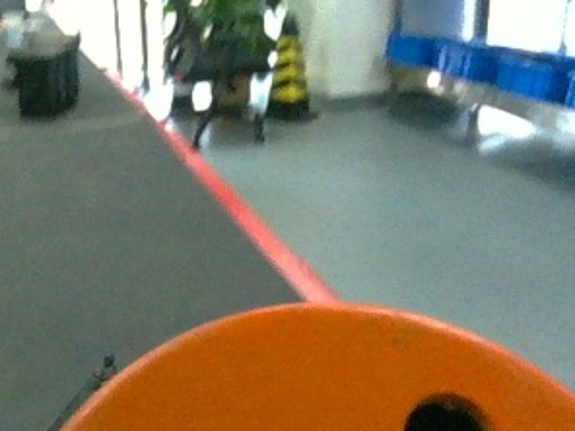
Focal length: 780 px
1. What's the camera depth reading for the surface at 24,247? Tell me briefly.
0.95 m or so.
2. i need the depth for the surface at 294,389
Tell me briefly.
Roughly 0.08 m from the viewpoint.
3. For this image, determine the depth of the surface at 523,426. Tell me briefly.
Approximately 0.07 m.
4. Tell me the distance from the viewpoint to the surface at 507,416. Answer in a sentence.
It's 0.07 m away.
5. I need to know: is the surface at 405,385 nearer the camera than the surface at 189,280 is? True or false?
true
6. From the camera, how far is the surface at 109,404? Tell me briefly.
Depth: 0.07 m.
